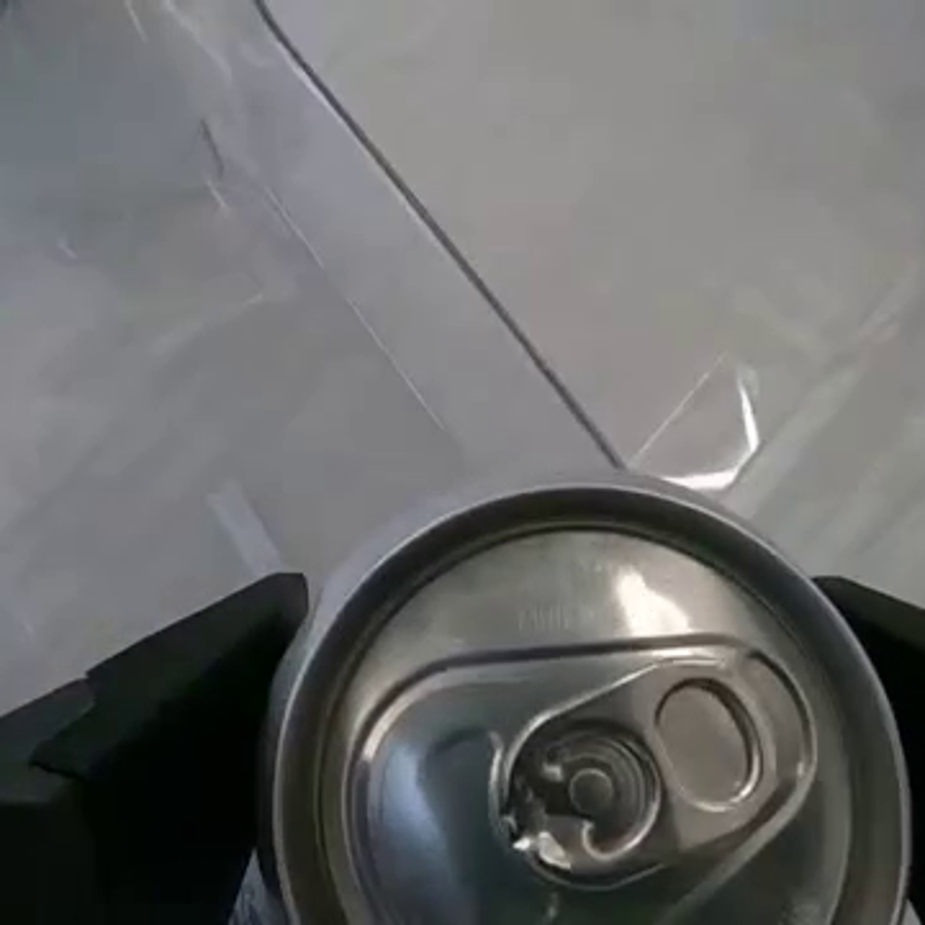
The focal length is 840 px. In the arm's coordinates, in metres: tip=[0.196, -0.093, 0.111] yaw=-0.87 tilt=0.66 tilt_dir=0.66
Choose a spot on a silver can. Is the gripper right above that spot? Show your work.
Silver can: at (581, 743)
Spot straight below the gripper: (570, 615)
Offset right in the image ≈ -0.004 m
Offset up in the image ≈ -0.017 m
Image right, in the arm's axes = (cos(yaw), sin(yaw)) = (cos(-0.87), sin(-0.87)) = (0.645, -0.764)
Image up, in the arm's axes = (-sin(yaw), cos(yaw)) = (0.764, 0.645)
Move = offset right * image right + offset up * image up = -0.004 * (0.645, -0.764) + (-0.017) * (0.764, 0.645) = (-0.016, -0.008) m
Target = tip + move = (0.196, -0.093) + (-0.016, -0.008) = (0.180, -0.101) m
Length of the move = sqrt((-0.016)^2 + (-0.008)^2) = 0.018 m
Lined up (within 0.02 m)? 0.018 < 0.02, so yes
